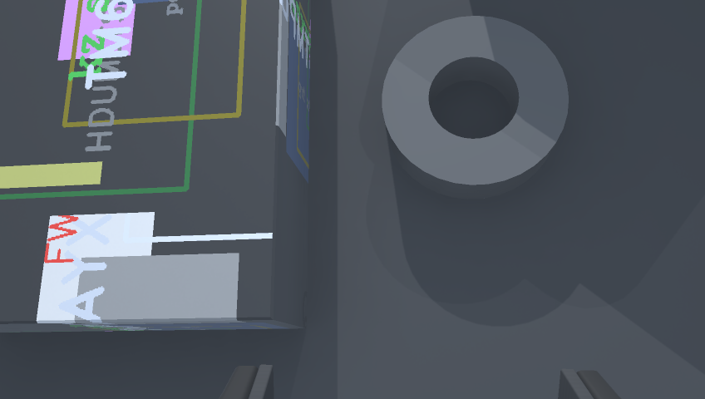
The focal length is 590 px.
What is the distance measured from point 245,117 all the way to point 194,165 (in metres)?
0.022

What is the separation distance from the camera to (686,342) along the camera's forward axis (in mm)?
200

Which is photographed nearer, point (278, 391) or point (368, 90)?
point (278, 391)

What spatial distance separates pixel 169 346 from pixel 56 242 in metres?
0.061

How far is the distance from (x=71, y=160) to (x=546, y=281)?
0.167m

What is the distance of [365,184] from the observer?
22.9 centimetres

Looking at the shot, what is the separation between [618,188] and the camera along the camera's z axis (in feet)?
0.711

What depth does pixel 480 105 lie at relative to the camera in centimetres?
23.2

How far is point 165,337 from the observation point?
0.223m

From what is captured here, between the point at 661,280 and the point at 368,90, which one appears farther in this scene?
the point at 368,90

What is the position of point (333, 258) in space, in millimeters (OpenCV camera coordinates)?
(-7, 22, 223)

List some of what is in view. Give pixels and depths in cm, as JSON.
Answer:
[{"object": "box", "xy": [154, 165], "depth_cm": 18.8}]

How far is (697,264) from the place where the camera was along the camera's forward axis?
206mm

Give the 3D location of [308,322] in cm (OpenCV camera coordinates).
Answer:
(-1.6, 4.6, 21.8)

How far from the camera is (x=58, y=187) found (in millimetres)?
190

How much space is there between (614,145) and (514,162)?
0.046 meters

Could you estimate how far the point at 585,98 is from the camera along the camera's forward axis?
0.745 feet
